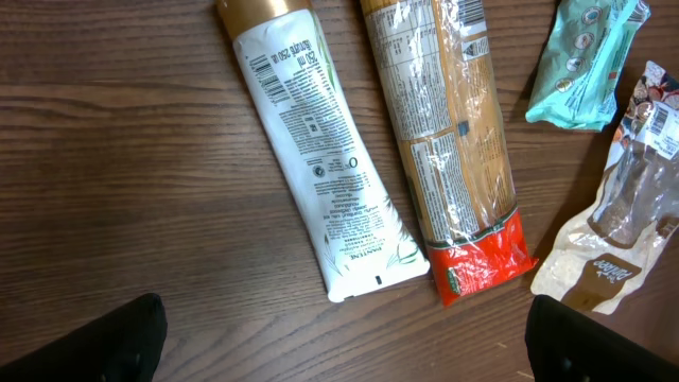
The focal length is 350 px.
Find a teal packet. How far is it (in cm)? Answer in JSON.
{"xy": [597, 24], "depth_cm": 26.0}
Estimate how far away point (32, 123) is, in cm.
18.2
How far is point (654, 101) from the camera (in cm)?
30.2
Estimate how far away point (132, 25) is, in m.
0.19
